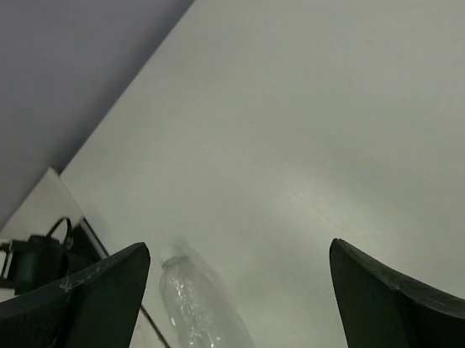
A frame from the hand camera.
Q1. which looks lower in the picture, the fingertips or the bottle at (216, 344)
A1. The bottle at (216, 344)

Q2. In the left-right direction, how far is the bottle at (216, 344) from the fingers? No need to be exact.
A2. 4 cm to the left

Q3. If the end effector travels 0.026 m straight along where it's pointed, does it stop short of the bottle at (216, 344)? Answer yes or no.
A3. Yes

